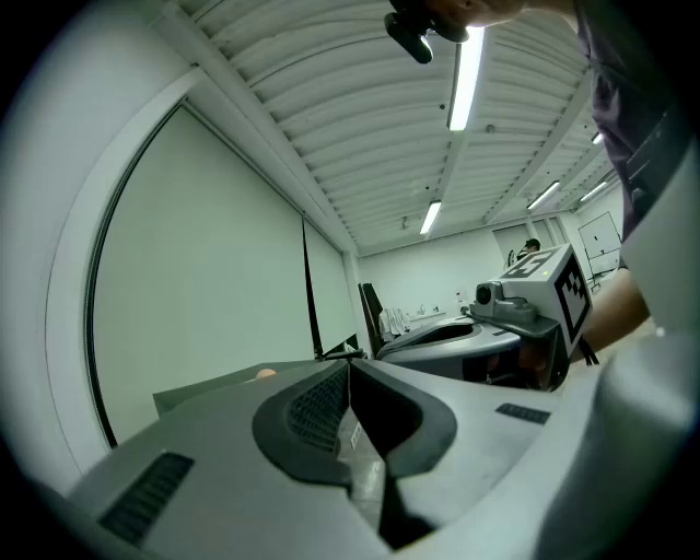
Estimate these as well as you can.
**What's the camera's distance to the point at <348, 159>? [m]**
1.761 m.

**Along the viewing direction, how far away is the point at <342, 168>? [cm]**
190.4 cm.

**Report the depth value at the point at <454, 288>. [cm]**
392.9 cm.

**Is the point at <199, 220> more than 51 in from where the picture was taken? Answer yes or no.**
No.

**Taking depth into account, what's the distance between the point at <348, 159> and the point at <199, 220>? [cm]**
175.3 cm.

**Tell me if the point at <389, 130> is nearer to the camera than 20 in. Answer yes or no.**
No.

